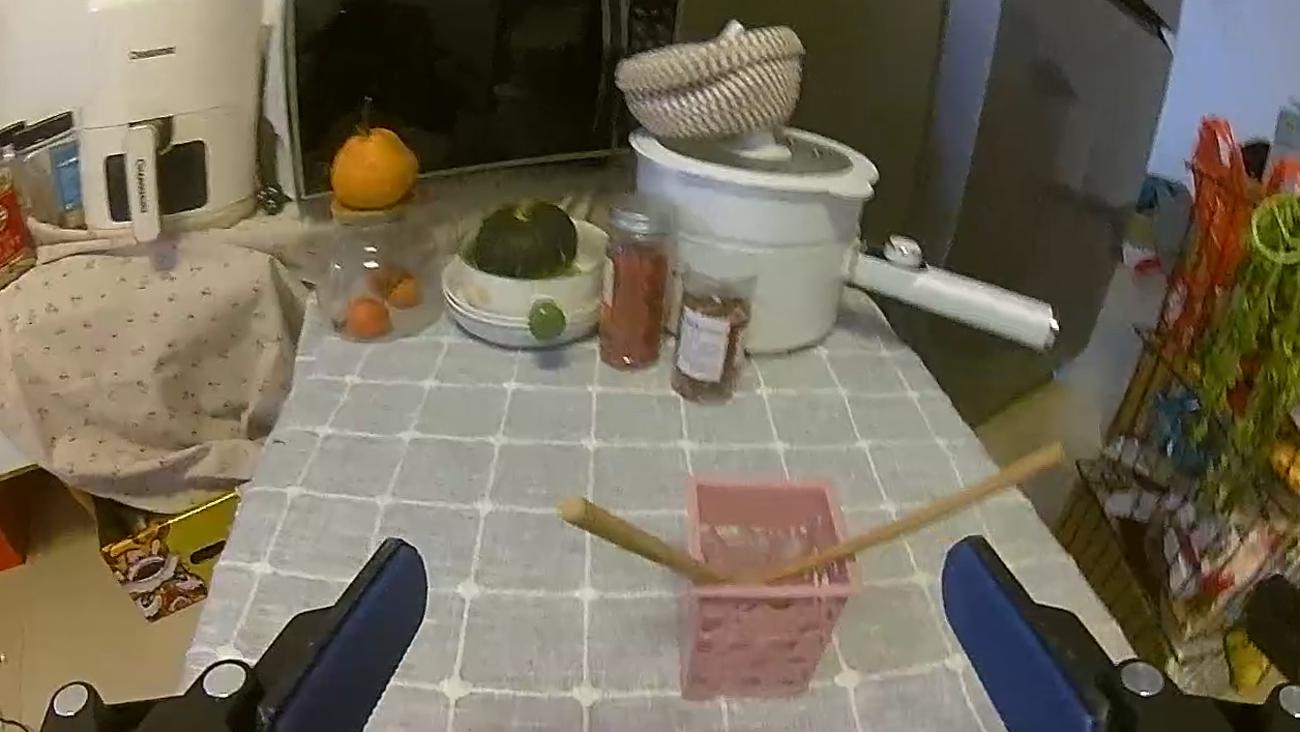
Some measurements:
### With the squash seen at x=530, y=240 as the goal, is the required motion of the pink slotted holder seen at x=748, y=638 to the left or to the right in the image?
Left.

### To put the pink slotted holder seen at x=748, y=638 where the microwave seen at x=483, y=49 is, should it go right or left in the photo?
Left.

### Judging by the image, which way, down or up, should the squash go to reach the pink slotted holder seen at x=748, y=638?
Down.

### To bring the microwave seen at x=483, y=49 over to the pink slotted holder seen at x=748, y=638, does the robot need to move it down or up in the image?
Down.

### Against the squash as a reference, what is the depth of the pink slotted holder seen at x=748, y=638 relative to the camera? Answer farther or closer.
Closer.

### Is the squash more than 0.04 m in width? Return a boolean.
True

